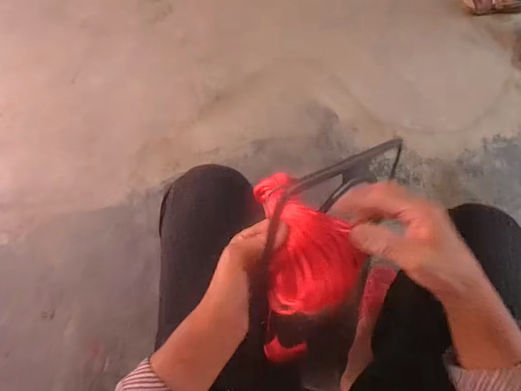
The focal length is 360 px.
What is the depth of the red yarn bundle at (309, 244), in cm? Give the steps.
Opposite edges: (285, 173), (286, 316)
Actual size ≈ 14.4 cm
Size in the image = sqrt((286 - 285)^2 + (316 - 173)^2) = 143 px
Depth = focal length * actual size / size in the image = 360 * 14.4 / 143 = 36.3 cm
